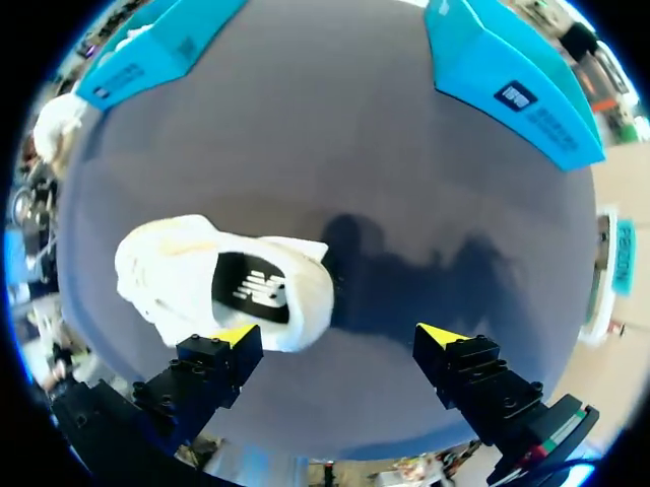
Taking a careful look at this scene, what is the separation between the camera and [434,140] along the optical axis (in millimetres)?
227

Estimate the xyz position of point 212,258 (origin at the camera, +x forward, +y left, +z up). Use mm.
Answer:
(134, 90, -6)

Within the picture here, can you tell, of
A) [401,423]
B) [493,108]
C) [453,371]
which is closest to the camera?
[453,371]

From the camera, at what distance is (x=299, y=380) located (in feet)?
0.777

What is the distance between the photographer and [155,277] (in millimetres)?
127

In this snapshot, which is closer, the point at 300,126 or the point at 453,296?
the point at 300,126

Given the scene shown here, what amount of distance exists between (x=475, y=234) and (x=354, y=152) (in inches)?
7.26

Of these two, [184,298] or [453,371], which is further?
[184,298]

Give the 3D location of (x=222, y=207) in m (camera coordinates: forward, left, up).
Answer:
(0.219, 0.135, 0.049)

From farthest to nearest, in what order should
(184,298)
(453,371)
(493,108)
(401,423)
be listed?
1. (401,423)
2. (493,108)
3. (184,298)
4. (453,371)

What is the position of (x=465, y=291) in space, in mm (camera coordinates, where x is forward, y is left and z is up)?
(241, -165, -55)

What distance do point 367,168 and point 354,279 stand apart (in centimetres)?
12.4

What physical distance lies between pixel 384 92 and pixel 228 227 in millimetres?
260

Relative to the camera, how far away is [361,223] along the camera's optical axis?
0.751 ft

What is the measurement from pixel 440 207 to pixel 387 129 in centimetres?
11.4

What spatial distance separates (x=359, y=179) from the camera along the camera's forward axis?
0.226 meters

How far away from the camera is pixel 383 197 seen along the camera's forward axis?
0.228 meters

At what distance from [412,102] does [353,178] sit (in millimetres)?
142

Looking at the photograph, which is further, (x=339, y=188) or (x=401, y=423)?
(x=401, y=423)

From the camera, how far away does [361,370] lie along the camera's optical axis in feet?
0.787

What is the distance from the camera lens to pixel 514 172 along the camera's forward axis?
237 millimetres

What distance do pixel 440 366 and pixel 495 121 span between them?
36.8 cm

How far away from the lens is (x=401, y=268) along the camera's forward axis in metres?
0.234
